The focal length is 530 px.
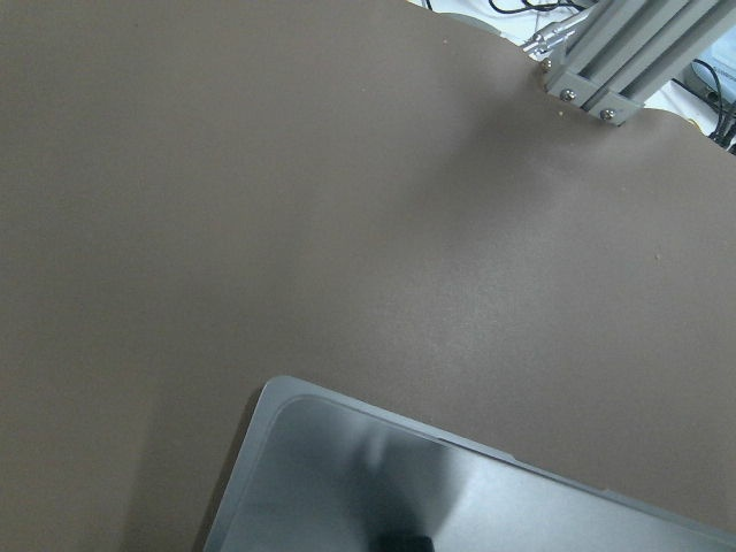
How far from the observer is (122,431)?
227mm

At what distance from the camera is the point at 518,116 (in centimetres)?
36.3

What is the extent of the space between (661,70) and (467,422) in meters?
0.24

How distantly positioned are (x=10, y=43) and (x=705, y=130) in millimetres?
597

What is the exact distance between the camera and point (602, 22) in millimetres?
318

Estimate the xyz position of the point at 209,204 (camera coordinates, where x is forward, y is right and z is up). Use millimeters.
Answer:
(274, -81, 38)

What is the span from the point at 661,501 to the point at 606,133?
0.798 feet

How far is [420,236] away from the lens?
1.004 feet

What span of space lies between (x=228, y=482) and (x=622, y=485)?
207 millimetres

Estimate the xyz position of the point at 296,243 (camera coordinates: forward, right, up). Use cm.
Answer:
(28.1, -3.8, 1.9)

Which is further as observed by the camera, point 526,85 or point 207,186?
point 526,85

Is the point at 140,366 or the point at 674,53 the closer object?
the point at 140,366

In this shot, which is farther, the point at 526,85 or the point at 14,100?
the point at 526,85

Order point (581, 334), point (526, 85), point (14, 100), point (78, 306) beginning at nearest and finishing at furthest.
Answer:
point (78, 306) < point (14, 100) < point (581, 334) < point (526, 85)

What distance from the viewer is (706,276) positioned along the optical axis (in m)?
0.36

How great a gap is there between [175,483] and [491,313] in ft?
0.60

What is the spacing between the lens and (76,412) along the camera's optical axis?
22.4 centimetres

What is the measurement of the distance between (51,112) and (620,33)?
1.054 feet

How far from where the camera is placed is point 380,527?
236 mm

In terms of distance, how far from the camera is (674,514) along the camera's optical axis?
0.28 m

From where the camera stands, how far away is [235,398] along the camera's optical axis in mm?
245

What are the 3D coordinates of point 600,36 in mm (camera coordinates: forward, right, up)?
(324, 141, 148)

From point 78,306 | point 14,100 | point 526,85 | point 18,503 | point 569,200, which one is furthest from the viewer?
point 526,85
